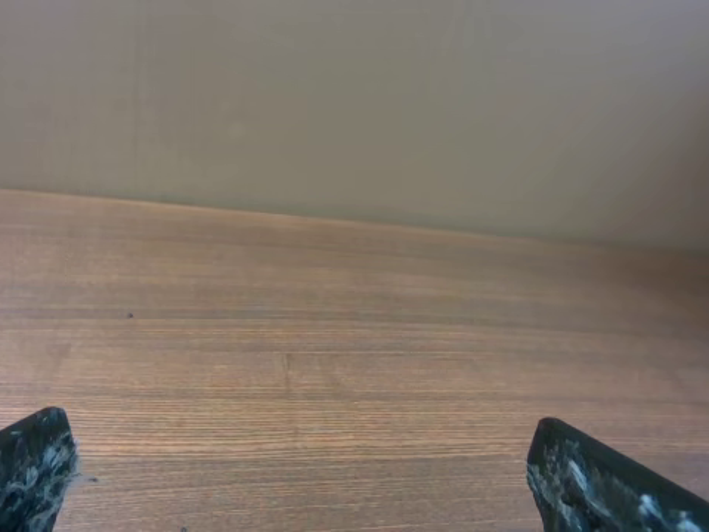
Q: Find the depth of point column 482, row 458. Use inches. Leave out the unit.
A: 13.3
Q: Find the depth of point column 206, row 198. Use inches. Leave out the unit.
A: 23.9
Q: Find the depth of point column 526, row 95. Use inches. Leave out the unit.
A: 25.3
